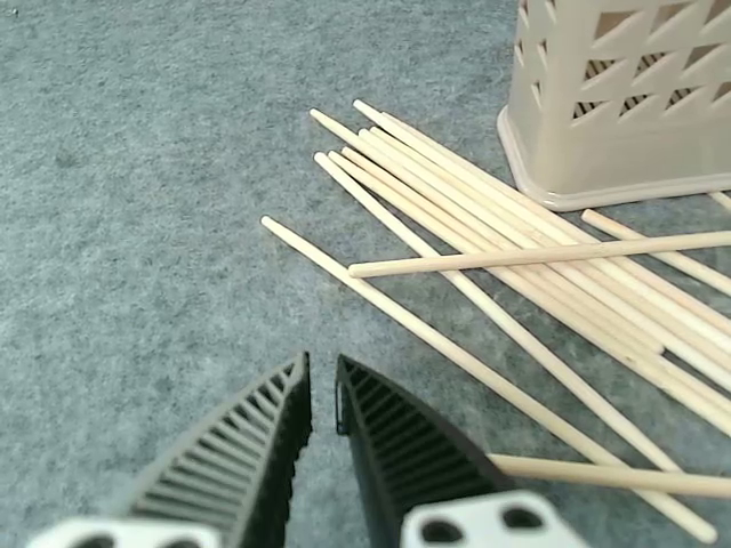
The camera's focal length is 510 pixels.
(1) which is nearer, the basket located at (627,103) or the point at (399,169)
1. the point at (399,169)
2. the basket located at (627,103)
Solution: 2
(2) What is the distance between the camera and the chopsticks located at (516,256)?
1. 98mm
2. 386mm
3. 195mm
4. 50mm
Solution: 3
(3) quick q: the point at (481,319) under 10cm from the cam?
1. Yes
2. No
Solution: 2
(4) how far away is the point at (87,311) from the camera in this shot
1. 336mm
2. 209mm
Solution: 2
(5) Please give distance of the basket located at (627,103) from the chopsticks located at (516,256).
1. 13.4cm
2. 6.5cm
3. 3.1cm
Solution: 2
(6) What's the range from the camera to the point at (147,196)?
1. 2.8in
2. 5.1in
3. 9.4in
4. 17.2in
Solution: 3
